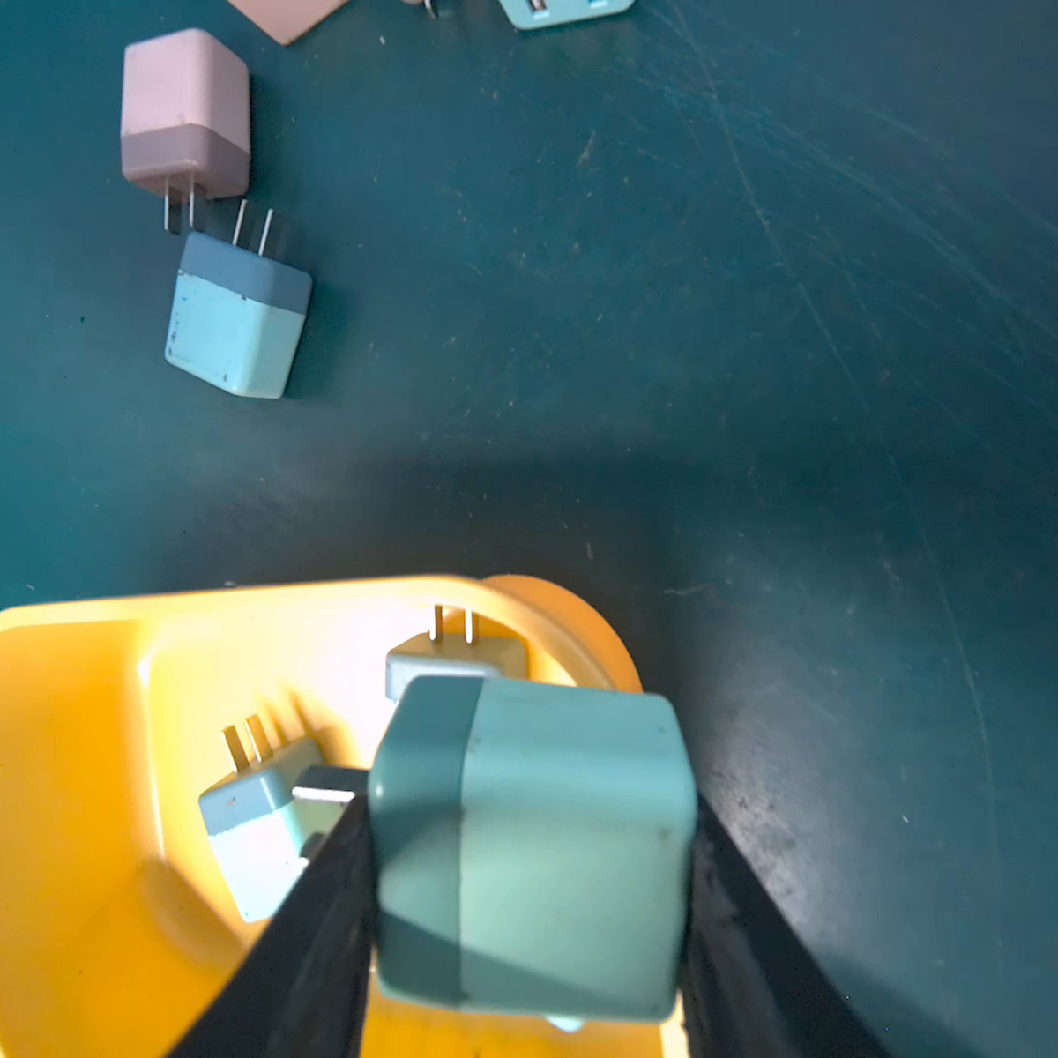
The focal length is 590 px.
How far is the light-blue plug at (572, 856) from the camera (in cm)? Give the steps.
Actual size ~ 4.3 cm
Opposite edges: (371, 834), (689, 869)
Size in the image = sqrt((689 - 371)**2 + (869 - 834)**2) = 320 px
Distance from the camera = focal length * actual size / size in the image = 590 * 4.3 / 320 = 7.9 cm
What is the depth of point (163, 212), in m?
0.248
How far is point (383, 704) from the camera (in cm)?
21.6
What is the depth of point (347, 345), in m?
0.219
